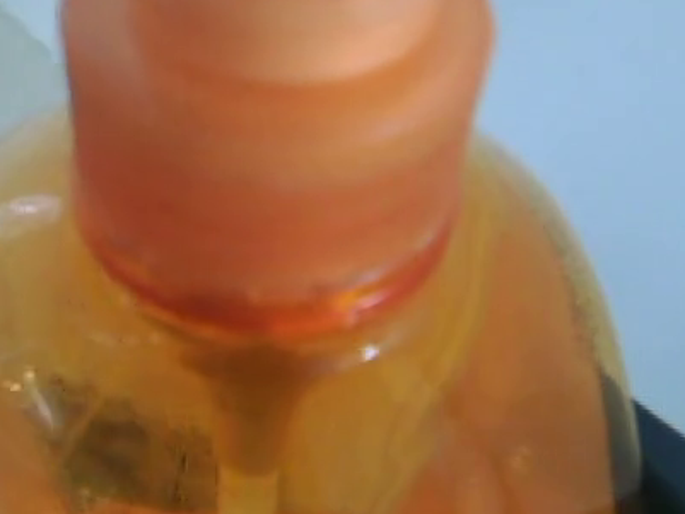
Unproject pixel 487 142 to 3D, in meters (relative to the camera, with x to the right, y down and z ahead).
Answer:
(0.091, -0.072, 0.536)

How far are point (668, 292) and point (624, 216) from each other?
5.0 centimetres

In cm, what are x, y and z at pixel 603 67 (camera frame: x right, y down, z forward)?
(14.6, -10.7, 48.1)

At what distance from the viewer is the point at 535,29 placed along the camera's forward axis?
49.3 cm

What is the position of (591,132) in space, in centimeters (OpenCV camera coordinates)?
(14.4, -7.3, 49.9)

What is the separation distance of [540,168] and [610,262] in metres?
0.068

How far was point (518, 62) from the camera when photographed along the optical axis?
0.507 metres

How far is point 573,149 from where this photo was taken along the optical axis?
51.0 centimetres

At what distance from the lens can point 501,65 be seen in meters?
0.513

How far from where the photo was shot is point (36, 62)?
783mm

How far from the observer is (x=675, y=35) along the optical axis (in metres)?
0.455

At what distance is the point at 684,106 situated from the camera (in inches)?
18.39

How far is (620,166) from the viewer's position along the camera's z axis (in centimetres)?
49.8

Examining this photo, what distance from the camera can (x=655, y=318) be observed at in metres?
0.523
